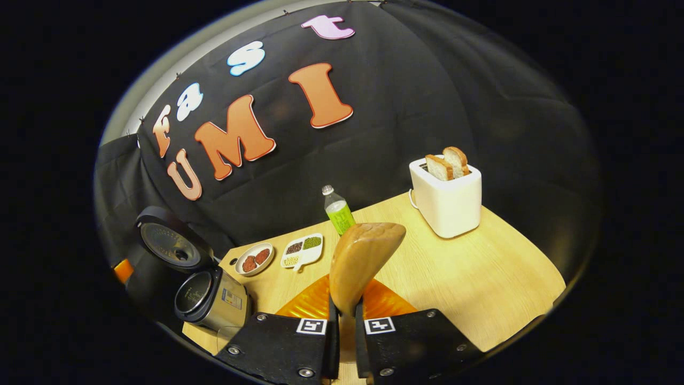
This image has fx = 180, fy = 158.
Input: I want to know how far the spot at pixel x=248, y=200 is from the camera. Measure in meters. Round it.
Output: 0.66 meters
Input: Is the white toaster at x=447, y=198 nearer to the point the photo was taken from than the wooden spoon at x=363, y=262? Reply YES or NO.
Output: NO
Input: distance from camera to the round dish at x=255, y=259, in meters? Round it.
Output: 0.54 meters
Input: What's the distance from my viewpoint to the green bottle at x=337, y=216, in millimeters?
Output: 407 millimeters
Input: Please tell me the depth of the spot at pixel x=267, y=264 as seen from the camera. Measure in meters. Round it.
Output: 0.50 meters
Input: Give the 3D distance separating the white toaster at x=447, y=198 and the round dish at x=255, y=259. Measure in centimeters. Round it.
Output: 64 centimeters
